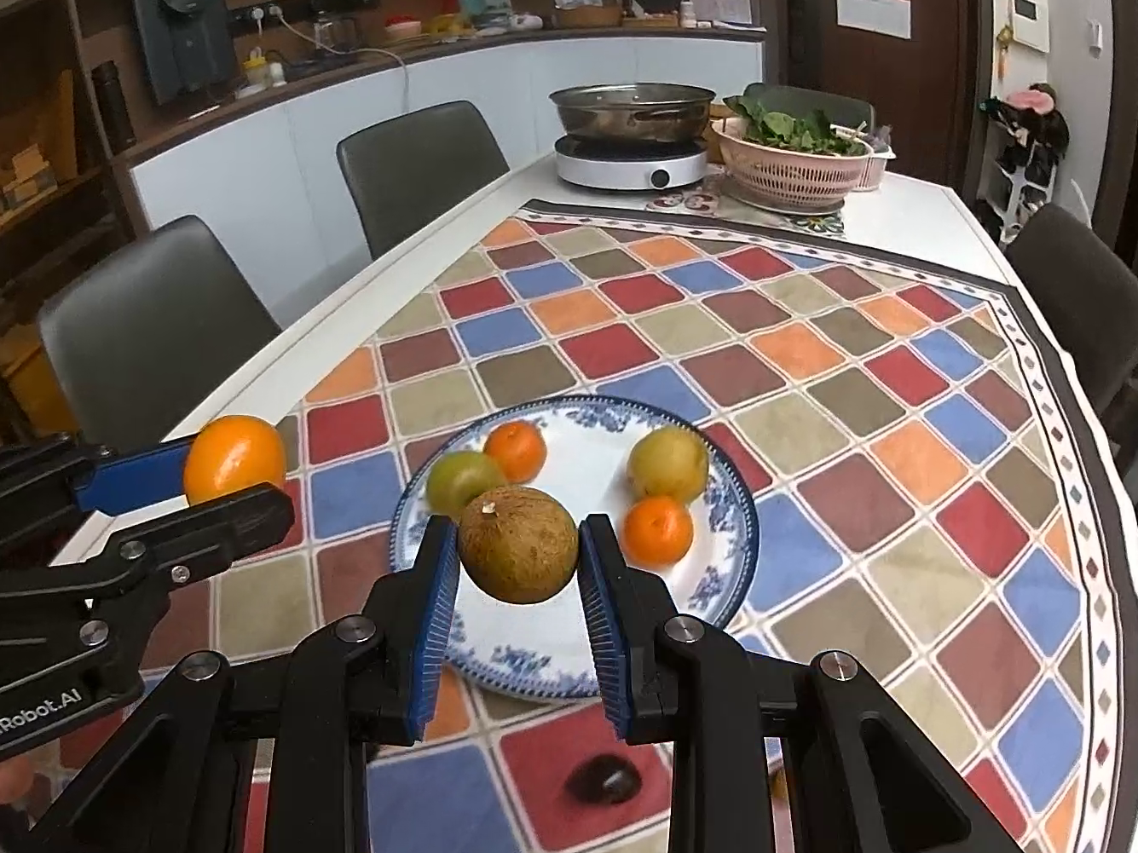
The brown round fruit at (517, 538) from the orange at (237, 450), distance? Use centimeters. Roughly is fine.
8 centimeters
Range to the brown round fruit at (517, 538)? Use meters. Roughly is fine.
0.10 meters
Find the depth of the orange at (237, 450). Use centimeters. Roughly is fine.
13 centimeters
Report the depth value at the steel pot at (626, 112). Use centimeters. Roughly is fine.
64 centimeters
